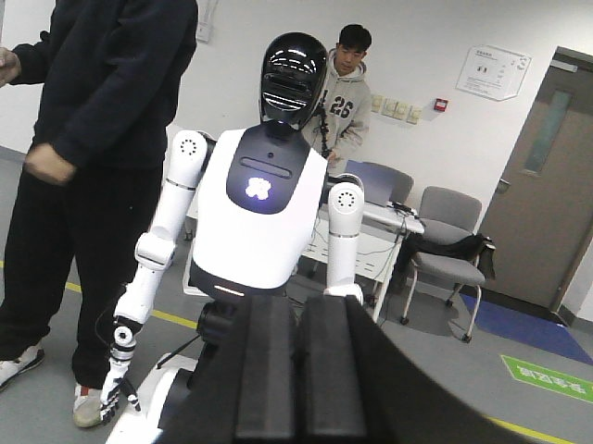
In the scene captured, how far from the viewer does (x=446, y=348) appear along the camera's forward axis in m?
2.901

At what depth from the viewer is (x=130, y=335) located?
1246mm

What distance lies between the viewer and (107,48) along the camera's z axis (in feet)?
3.632

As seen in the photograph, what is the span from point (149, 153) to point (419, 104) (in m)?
2.803

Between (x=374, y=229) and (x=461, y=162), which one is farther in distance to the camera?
(x=461, y=162)

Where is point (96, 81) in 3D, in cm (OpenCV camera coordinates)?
(-50.1, -32.1, 116.7)

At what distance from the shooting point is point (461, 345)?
9.821ft

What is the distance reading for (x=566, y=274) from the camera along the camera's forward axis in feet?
13.357

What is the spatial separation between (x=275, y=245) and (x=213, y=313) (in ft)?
0.965

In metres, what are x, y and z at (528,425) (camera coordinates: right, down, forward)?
(1.198, 1.121, 2.355)

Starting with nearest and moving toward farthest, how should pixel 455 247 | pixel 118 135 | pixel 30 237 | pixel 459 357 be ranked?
pixel 118 135 < pixel 30 237 < pixel 459 357 < pixel 455 247

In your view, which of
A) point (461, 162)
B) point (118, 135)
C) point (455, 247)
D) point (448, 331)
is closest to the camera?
point (118, 135)

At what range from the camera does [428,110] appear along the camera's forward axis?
3650 millimetres

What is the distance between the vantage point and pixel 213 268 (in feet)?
3.652

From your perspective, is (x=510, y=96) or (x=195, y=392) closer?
(x=195, y=392)

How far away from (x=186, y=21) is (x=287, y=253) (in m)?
0.643

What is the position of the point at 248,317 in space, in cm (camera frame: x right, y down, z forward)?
(-1.0, 2.5, 10.3)

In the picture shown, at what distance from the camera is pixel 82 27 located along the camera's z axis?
3.685 feet

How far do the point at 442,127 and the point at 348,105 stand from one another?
3.665 feet

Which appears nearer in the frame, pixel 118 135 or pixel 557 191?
pixel 118 135

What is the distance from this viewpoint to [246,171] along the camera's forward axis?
3.550 ft

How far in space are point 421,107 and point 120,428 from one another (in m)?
3.145

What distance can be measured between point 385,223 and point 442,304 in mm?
1345
